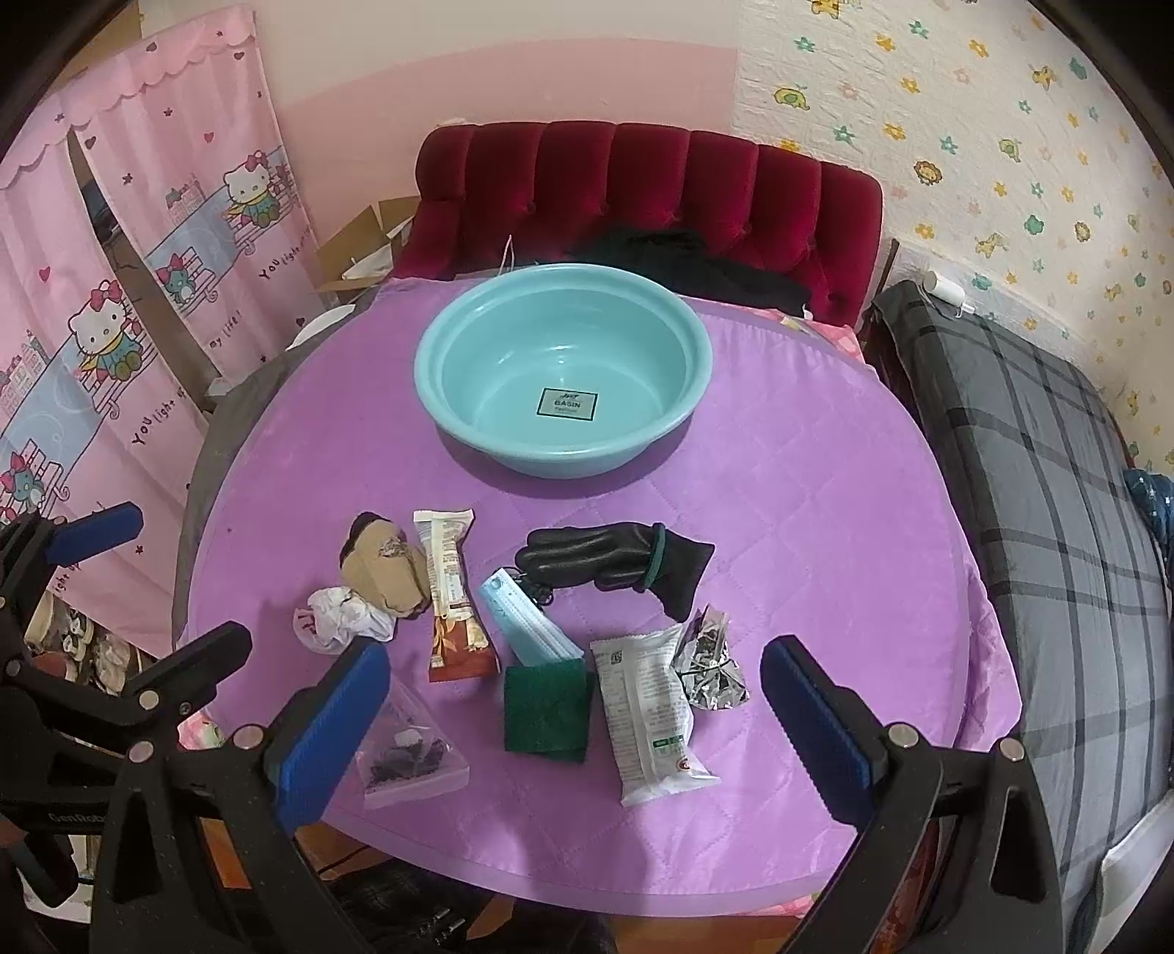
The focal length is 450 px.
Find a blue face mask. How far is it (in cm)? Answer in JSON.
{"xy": [525, 621], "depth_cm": 31.8}
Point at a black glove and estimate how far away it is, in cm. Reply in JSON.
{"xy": [613, 561], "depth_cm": 34.0}
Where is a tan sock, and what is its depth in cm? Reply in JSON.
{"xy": [382, 569], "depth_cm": 33.1}
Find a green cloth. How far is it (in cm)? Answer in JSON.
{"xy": [547, 708], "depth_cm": 30.7}
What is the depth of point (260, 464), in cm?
43.4
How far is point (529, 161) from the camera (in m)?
0.884
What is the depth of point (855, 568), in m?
0.359
